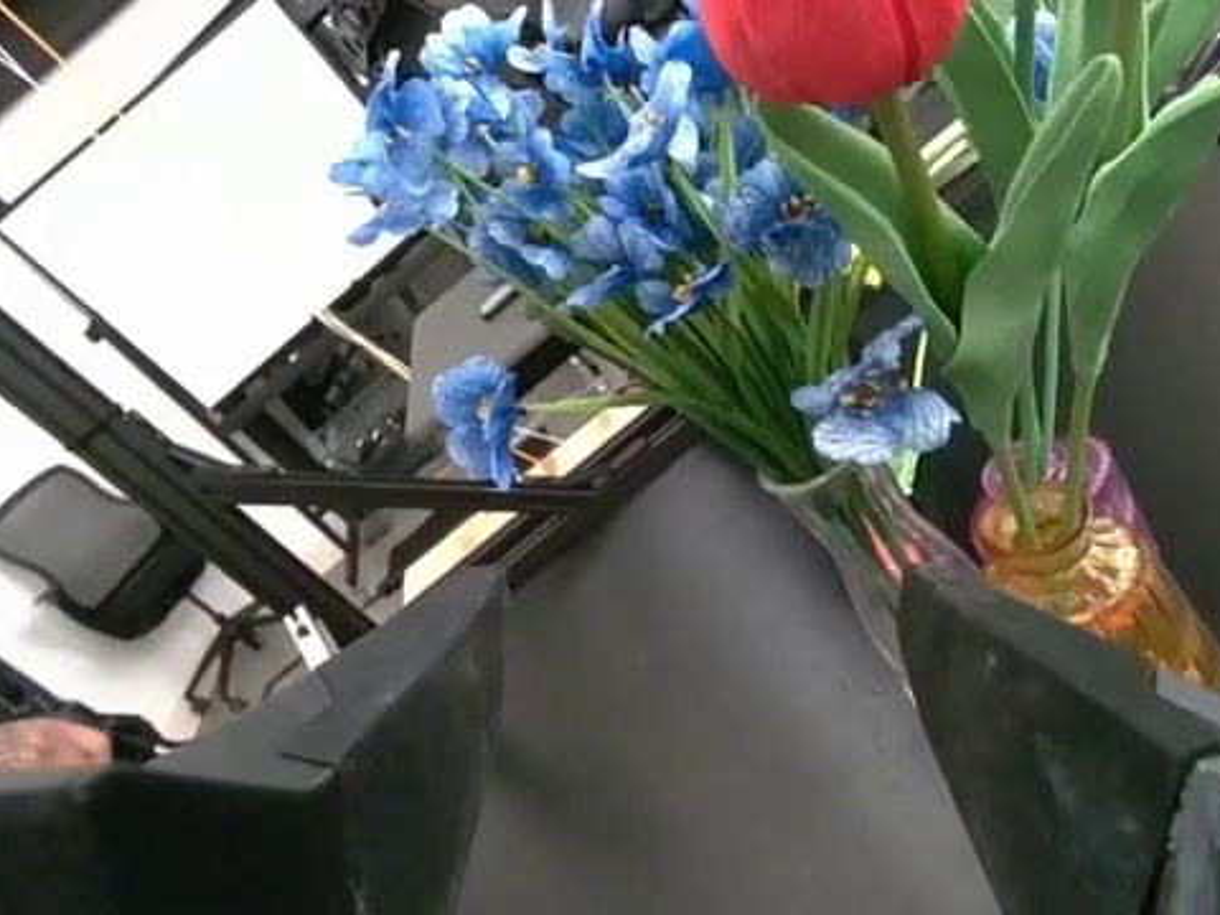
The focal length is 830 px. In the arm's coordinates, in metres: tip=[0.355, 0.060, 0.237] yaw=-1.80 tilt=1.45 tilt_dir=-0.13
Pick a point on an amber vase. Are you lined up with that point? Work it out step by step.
Amber vase: pixel (1094, 575)
Where the gripper would land if it went straight down: below the image
Offset right in the image ~ 0.051 m
Offset up in the image ~ 0.121 m
Image right, in the arm's axes = (cos(yaw), sin(yaw)) = (cos(-1.80), sin(-1.80)) = (-0.227, -0.974)
Image up, in the arm's axes = (-sin(yaw), cos(yaw)) = (0.974, -0.227)
Move = offset right * image right + offset up * image up = 0.051 * (-0.227, -0.974) + 0.121 * (0.974, -0.227) = (0.106, -0.077) m
Goal = tip + move = (0.355, 0.060) + (0.106, -0.077) = (0.461, -0.017) m
Length of the move = sqrt(0.106**2 + (-0.077)**2) = 0.131 m
Lined up (within 0.02 m)? 0.131 >= 0.02, so no
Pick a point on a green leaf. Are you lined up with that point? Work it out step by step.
Green leaf: pixel (974, 74)
Where the gripper would land if it went straight down: below the image
Offset right in the image ~ 0.088 m
Offset up in the image ~ 0.134 m
Image right, in the arm's axes = (cos(yaw), sin(yaw)) = (cos(-1.80), sin(-1.80)) = (-0.227, -0.974)
Image up, in the arm's axes = (-sin(yaw), cos(yaw)) = (0.974, -0.227)
Move = offset right * image right + offset up * image up = 0.088 * (-0.227, -0.974) + 0.134 * (0.974, -0.227) = (0.111, -0.116) m
Goal = tip + move = (0.355, 0.060) + (0.111, -0.116) = (0.466, -0.056) m
Length of the move = sqrt(0.111**2 + (-0.116)**2) = 0.161 m
Lined up (within 0.02 m)? 0.161 >= 0.02, so no
